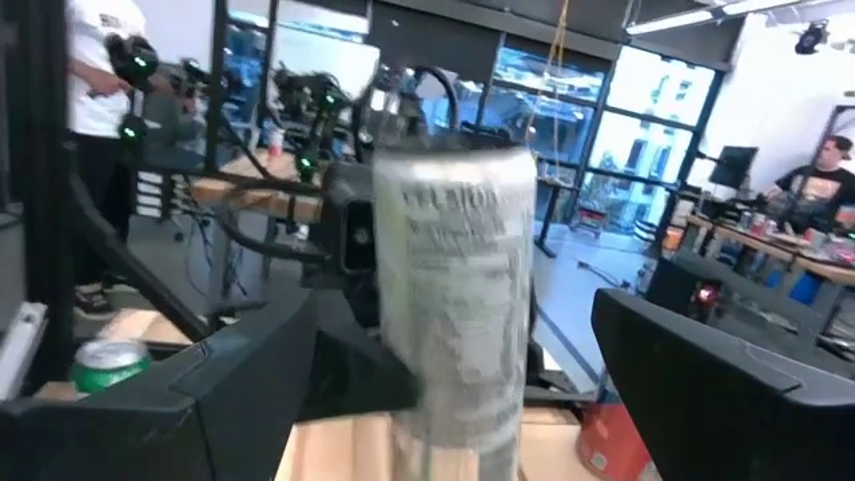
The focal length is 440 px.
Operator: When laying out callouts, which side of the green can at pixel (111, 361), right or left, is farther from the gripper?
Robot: left
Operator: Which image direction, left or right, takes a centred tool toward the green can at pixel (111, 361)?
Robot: left
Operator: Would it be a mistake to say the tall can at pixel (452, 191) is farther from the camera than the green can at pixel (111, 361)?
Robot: yes
